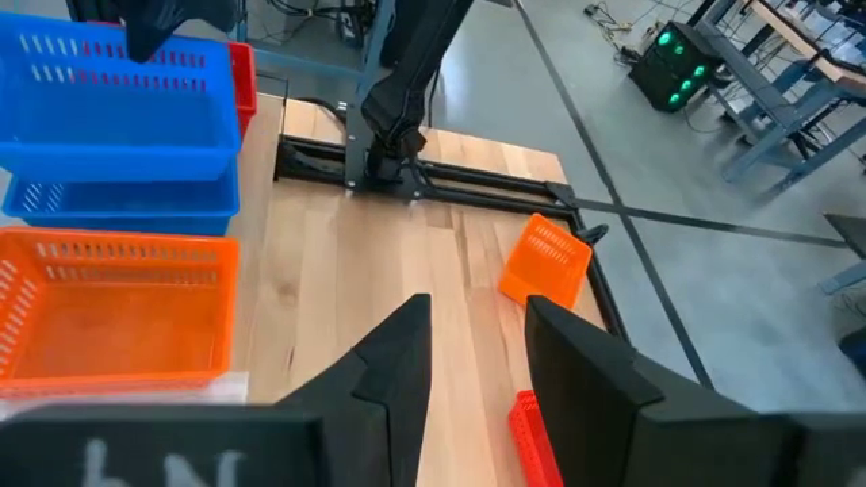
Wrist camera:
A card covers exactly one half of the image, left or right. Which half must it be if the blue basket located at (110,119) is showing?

right

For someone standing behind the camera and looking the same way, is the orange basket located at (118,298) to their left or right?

left

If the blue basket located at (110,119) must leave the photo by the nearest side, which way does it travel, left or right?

left

